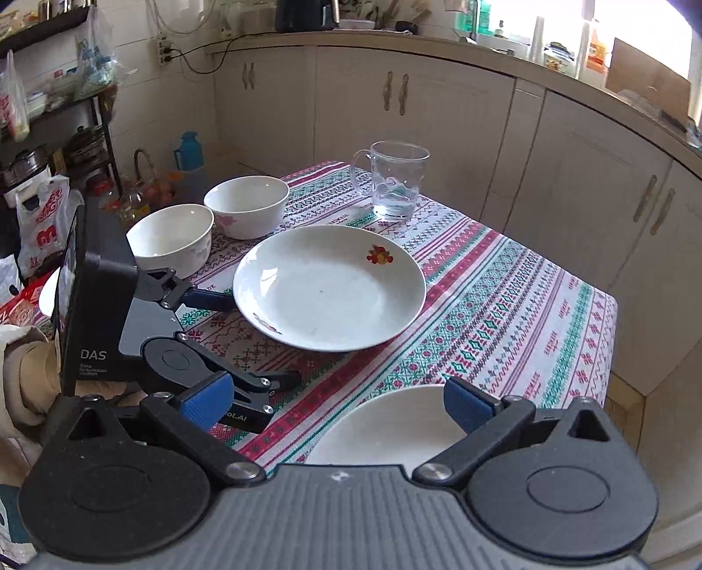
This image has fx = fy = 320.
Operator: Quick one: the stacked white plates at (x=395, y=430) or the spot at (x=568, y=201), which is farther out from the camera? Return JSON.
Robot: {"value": "spot at (x=568, y=201)"}
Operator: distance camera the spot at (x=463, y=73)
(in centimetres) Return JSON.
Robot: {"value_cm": 70.6}
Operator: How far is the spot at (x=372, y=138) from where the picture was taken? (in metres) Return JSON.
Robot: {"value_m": 1.054}
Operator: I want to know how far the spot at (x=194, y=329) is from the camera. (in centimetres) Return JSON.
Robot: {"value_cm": 29.4}
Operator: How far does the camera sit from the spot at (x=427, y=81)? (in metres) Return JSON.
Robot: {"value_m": 0.795}
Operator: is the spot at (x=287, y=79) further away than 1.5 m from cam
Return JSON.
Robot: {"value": false}
